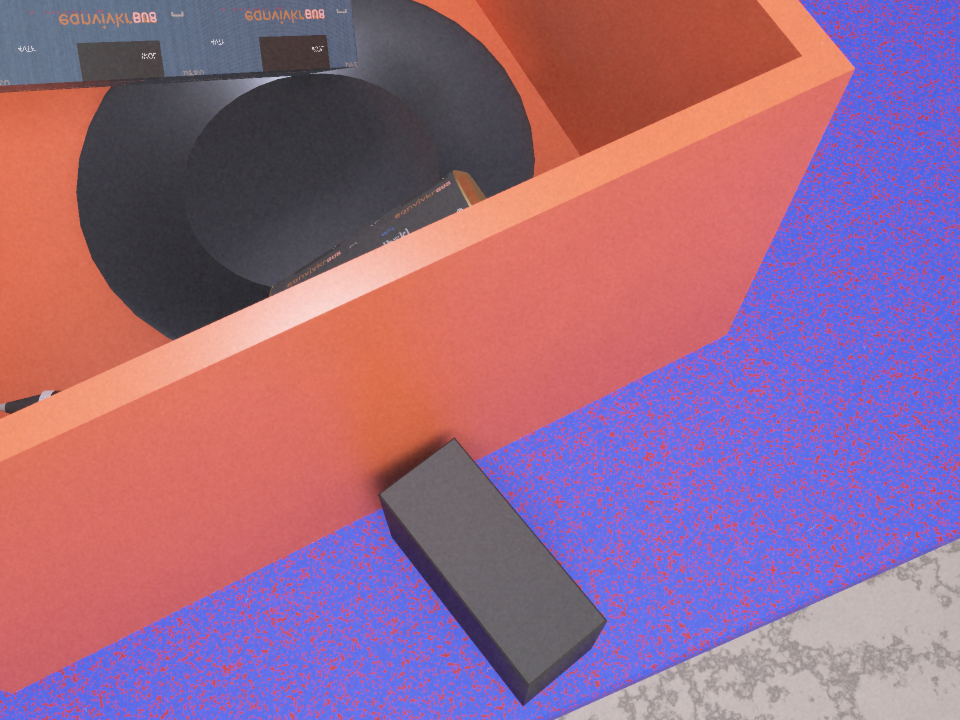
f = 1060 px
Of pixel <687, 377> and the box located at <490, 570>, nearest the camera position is the box located at <490, 570>.
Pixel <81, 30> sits 49.5 cm from the camera.
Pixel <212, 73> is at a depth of 53.6 cm.
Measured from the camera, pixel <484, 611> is 44.2 cm away.
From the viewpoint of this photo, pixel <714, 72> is 43.8 cm away.
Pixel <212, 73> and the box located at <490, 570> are 28.5 cm apart.
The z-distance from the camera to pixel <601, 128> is 57.3 cm.
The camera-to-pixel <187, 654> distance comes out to 50.9 cm.
